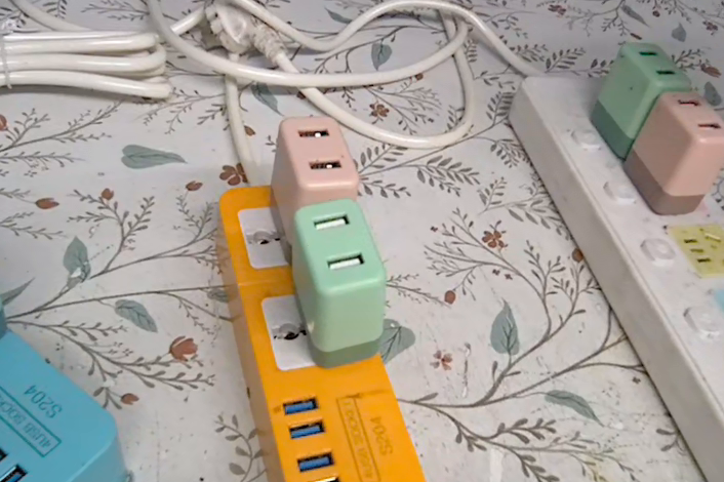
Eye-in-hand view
- If the wrist camera rolled 180 degrees about its lens axis, on which side of the pink plug at pixel (x=681, y=149) would the orange power strip appear, left or right?
= right
- To push the pink plug at pixel (x=681, y=149) off the nearer of the photo's left and right edges, which side of it do I poke, right or left?
= left
